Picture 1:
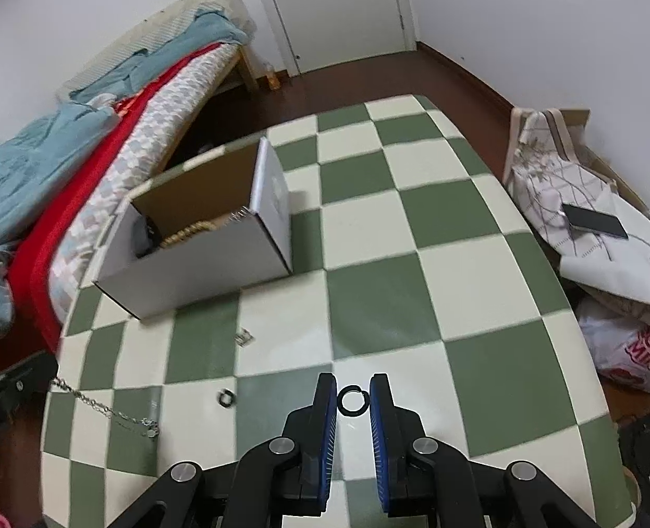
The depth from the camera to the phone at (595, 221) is 466 millimetres.
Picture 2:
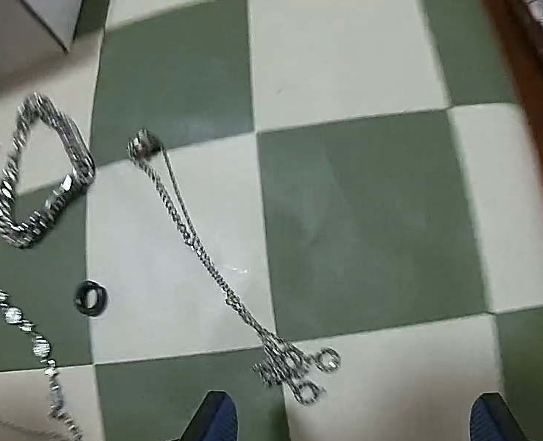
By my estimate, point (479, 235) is 147 millimetres from the camera.
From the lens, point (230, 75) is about 183 millimetres away.
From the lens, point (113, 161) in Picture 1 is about 632 millimetres away.
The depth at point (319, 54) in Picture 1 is 1919 millimetres.
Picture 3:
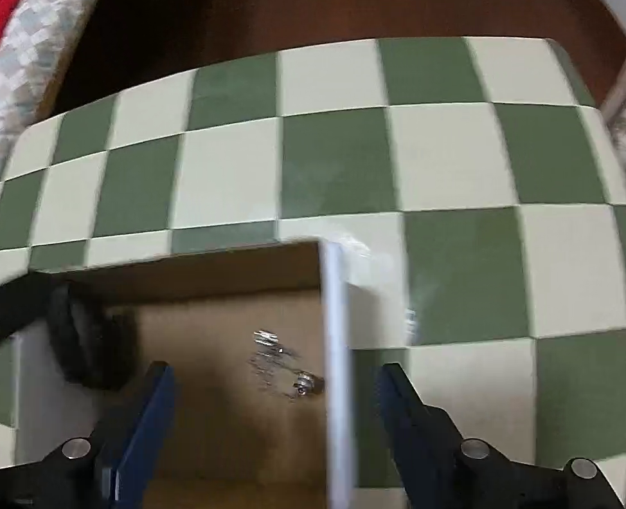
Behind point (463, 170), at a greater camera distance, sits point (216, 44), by 675 millimetres.
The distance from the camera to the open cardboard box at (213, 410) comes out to 214 millimetres.
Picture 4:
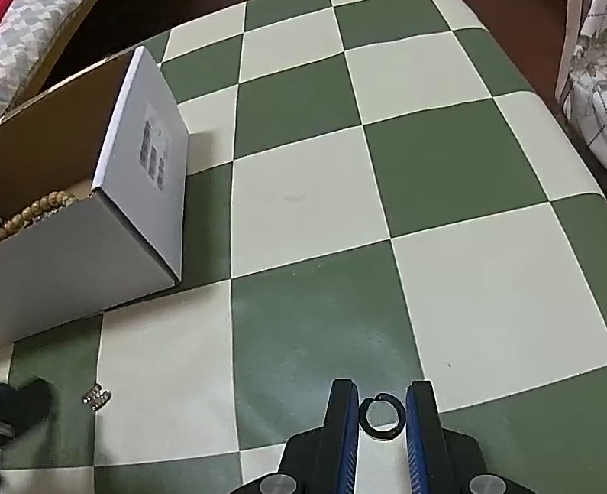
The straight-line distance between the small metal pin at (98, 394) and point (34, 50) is 746 millimetres.
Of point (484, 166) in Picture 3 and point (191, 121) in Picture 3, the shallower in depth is point (484, 166) in Picture 3.
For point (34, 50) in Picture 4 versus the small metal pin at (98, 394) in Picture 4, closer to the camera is the small metal pin at (98, 394) in Picture 4.
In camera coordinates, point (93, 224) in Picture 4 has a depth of 181 millimetres.
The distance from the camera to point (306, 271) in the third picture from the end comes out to 155 millimetres.
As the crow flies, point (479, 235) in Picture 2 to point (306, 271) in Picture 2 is 62 millimetres.
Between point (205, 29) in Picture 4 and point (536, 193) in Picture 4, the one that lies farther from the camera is point (205, 29) in Picture 4.
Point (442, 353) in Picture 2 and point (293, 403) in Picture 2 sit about 53 millimetres from each other.
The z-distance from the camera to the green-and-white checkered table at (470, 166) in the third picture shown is 233 millimetres.
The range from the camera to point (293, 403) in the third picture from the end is 145 millimetres.
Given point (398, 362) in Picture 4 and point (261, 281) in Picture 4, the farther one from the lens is point (261, 281) in Picture 4.
